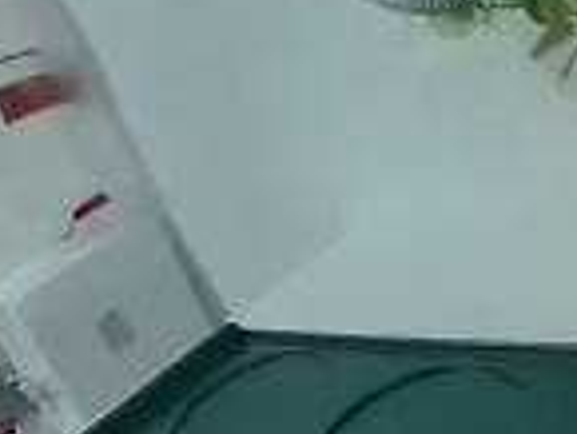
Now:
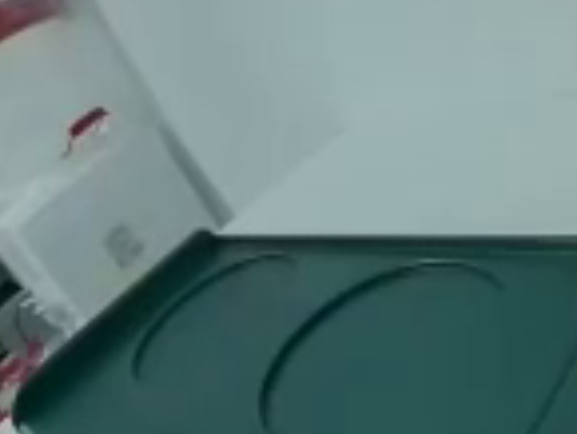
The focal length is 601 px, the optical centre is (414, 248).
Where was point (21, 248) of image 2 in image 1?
[15, 322]
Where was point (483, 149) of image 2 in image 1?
[483, 262]
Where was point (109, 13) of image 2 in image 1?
[123, 105]
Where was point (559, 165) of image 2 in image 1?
[555, 281]
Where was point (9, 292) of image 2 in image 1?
out of view
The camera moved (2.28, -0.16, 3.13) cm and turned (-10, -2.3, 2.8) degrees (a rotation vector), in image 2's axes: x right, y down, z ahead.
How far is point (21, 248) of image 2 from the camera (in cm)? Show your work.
In image 1: (15, 322)
Lens distortion: too large to triangulate
Estimated depth: about 80.8 cm
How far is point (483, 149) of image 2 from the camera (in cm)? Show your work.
In image 1: (483, 262)
Lens distortion: small
With the camera's turn undone = (483, 262) rotated by (10, 2.3, -2.8) degrees = (507, 152)
Disparity in x = 507 - 483 = 24 px
Pixels from centre = 507 - 414 = 93 px
Depth = (focal length * move right - pixels from centre * move ahead) / disparity = (601 * 2.28 - 93 * 3.13) / 24 = (1370.28 - 291.09) / 24 = 1079.19 / 24 = 45.0 cm
